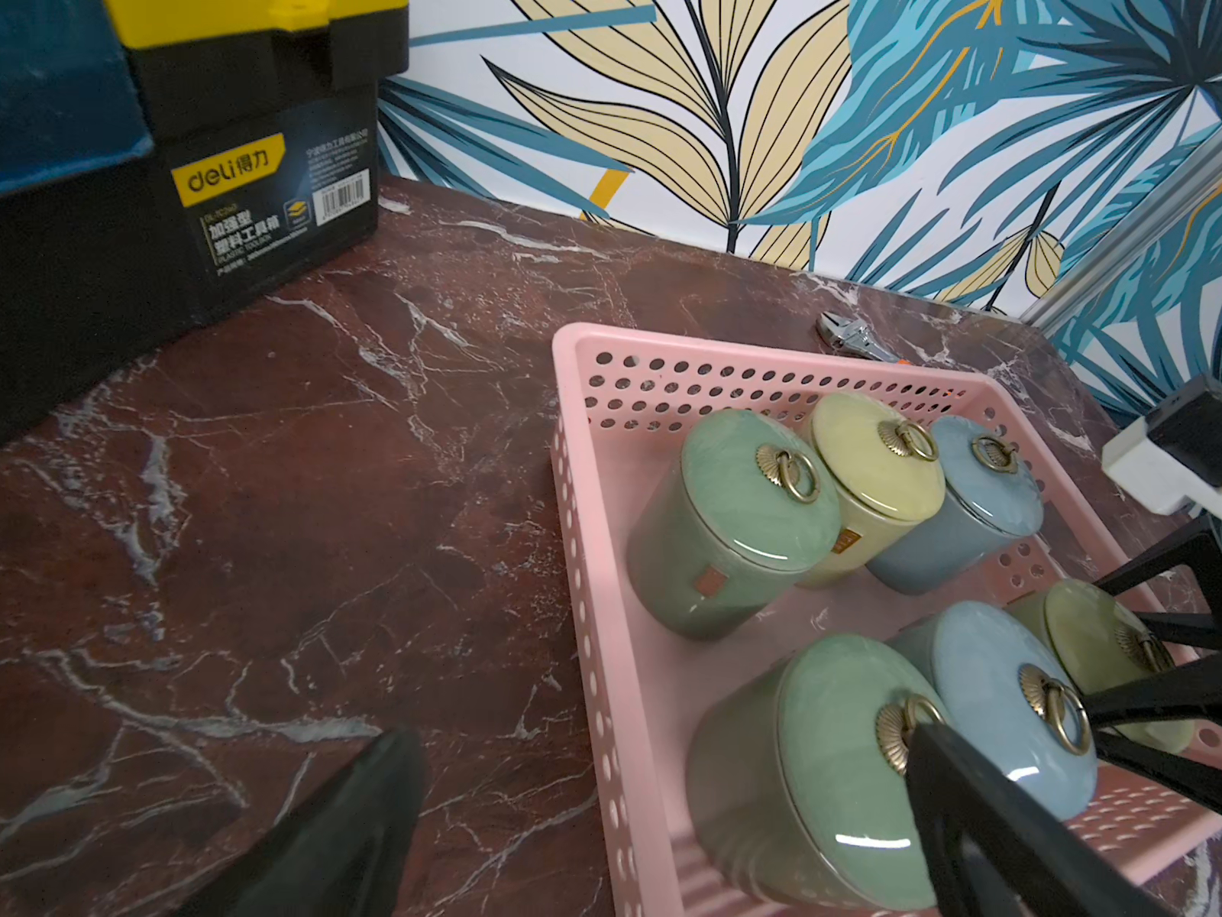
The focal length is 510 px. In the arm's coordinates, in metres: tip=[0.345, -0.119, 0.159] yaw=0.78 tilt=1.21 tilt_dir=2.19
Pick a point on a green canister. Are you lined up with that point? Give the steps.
Green canister: pixel (738, 523)
Spot straight below the gripper: (518, 838)
Error right in the image ≈ 0.055 m
Error up in the image ≈ 0.093 m
Image right, in the arm's axes = (cos(yaw), sin(yaw)) = (cos(0.78), sin(0.78)) = (0.711, 0.703)
Image up, in the arm's axes = (-sin(yaw), cos(yaw)) = (-0.703, 0.711)
Move = error right * image right + error up * image up = 0.055 * (0.711, 0.703) + 0.093 * (-0.703, 0.711) = (-0.026, 0.105) m
Goal = tip + move = (0.345, -0.119) + (-0.026, 0.105) = (0.319, -0.014) m
Length of the move = sqrt((-0.026)^2 + 0.105^2) = 0.108 m
Lined up (within 0.02 m)? 0.108 >= 0.02, so no
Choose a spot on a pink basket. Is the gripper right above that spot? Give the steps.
Pink basket: pixel (642, 383)
Spot straight below the gripper: (518, 838)
Error right in the image ≈ 0.023 m
Error up in the image ≈ 0.191 m
Image right, in the arm's axes = (cos(yaw), sin(yaw)) = (cos(0.78), sin(0.78)) = (0.711, 0.703)
Image up, in the arm's axes = (-sin(yaw), cos(yaw)) = (-0.703, 0.711)
Move = error right * image right + error up * image up = 0.023 * (0.711, 0.703) + 0.191 * (-0.703, 0.711) = (-0.118, 0.152) m
Goal = tip + move = (0.345, -0.119) + (-0.118, 0.152) = (0.227, 0.033) m
Length of the move = sqrt((-0.118)^2 + 0.152^2) = 0.192 m
Lined up (within 0.02 m)? 0.192 >= 0.02, so no
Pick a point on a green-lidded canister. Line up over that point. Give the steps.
Green-lidded canister: pixel (1105, 647)
Spot straight below the gripper: (518, 838)
Error right in the image ≈ 0.248 m
Error up in the image ≈ 0.071 m
Image right, in the arm's axes = (cos(yaw), sin(yaw)) = (cos(0.78), sin(0.78)) = (0.711, 0.703)
Image up, in the arm's axes = (-sin(yaw), cos(yaw)) = (-0.703, 0.711)
Move = error right * image right + error up * image up = 0.248 * (0.711, 0.703) + 0.071 * (-0.703, 0.711) = (0.126, 0.225) m
Goal = tip + move = (0.345, -0.119) + (0.126, 0.225) = (0.471, 0.106) m
Length of the move = sqrt(0.126^2 + 0.225^2) = 0.258 m
Lined up before the move (within 0.02 m)? 0.258 >= 0.02, so no
